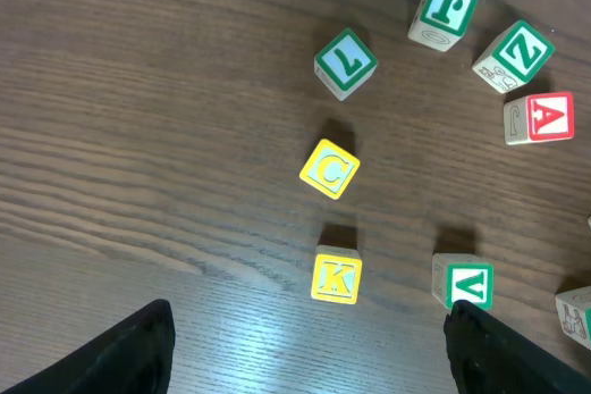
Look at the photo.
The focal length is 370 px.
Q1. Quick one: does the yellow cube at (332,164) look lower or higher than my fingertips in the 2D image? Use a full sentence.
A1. In the 2D image, the yellow cube at (332,164) appears higher than the fingertips.

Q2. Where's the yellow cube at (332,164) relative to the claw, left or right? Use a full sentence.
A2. The yellow cube at (332,164) is positioned to the gripper's right.

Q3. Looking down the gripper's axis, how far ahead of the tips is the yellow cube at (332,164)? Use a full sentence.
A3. The remaining forward travel before the fingers are even with the yellow cube at (332,164) is 0.149 m.

